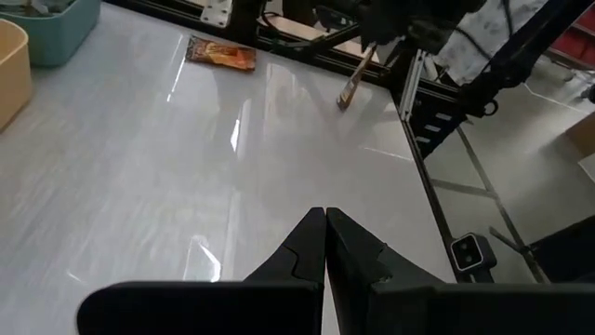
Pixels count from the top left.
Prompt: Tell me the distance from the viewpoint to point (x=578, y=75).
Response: 414.0 cm

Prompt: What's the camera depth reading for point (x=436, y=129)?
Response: 80.7 cm

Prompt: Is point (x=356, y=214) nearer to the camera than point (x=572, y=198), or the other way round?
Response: point (x=356, y=214)

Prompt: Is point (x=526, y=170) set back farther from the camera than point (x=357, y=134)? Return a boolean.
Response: true

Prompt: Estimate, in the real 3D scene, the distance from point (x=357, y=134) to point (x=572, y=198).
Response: 282.6 cm

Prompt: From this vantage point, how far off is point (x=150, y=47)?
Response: 50.9 cm

